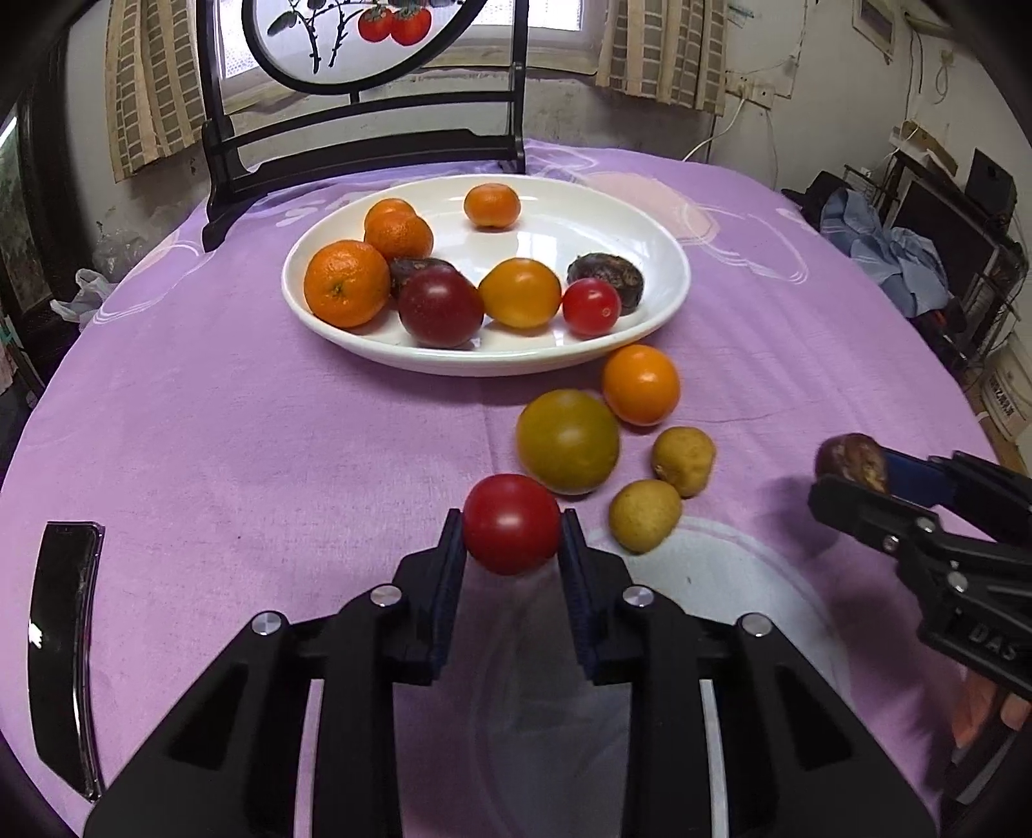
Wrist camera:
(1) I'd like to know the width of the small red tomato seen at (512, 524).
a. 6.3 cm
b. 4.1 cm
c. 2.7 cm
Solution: c. 2.7 cm
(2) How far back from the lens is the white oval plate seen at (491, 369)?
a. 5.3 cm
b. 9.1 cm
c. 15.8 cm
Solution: c. 15.8 cm
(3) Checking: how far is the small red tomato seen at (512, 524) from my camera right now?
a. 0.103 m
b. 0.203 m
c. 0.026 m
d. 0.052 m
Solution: a. 0.103 m
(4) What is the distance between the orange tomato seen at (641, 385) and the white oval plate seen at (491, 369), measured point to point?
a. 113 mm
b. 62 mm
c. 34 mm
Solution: b. 62 mm
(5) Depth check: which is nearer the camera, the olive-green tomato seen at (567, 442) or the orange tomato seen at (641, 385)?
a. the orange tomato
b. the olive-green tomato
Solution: b. the olive-green tomato
